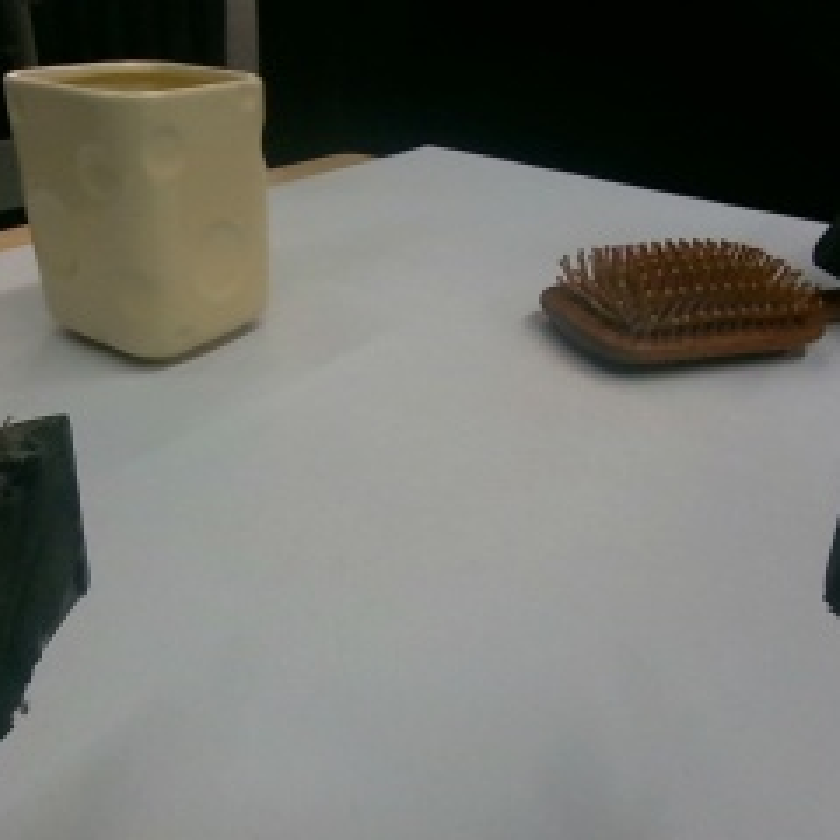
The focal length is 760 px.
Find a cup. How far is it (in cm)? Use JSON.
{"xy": [134, 131], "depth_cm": 27.2}
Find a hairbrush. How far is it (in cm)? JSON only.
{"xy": [659, 302], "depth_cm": 34.4}
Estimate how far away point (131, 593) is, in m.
0.214
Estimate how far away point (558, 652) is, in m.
0.203
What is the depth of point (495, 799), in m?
0.166
